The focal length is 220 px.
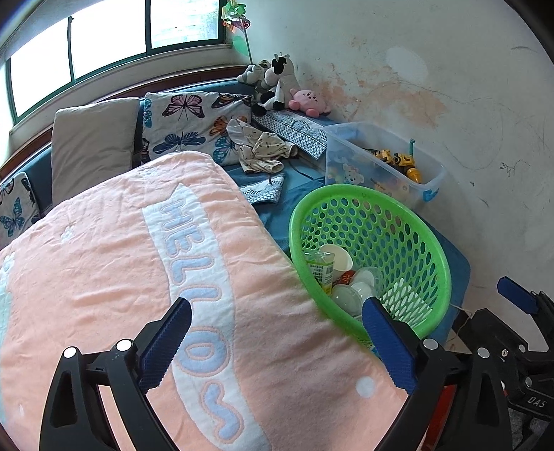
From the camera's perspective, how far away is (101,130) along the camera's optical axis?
696 millimetres

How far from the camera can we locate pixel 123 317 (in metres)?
0.189

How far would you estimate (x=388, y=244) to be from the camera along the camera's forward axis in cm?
38.7

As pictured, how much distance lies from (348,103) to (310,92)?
201 mm

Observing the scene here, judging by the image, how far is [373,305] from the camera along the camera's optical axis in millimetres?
97

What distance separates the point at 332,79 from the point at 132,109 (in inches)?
38.71

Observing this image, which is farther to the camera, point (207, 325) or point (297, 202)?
point (297, 202)

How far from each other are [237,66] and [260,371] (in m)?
1.657

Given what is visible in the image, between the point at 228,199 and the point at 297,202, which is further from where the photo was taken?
the point at 297,202

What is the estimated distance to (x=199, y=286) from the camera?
231 millimetres

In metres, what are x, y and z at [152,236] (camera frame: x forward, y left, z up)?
(0.278, 0.178, -0.013)

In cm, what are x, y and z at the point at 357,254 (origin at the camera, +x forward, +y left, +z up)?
(44.1, -17.0, -6.0)

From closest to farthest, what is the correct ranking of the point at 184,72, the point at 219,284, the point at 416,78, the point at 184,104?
the point at 219,284 < the point at 416,78 < the point at 184,104 < the point at 184,72

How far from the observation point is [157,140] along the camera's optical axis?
2.892ft

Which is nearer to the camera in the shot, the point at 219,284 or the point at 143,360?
the point at 143,360

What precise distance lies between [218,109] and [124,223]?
90.5cm

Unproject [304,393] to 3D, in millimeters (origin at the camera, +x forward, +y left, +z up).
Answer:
(155, -25, -150)

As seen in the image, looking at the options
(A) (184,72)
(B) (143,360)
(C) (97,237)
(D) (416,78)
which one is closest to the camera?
(B) (143,360)

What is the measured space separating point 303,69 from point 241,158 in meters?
0.662

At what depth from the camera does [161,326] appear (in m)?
0.077

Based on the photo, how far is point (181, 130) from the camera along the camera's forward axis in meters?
0.912

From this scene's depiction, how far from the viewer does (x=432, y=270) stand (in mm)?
289

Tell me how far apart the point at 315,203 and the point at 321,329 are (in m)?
0.185
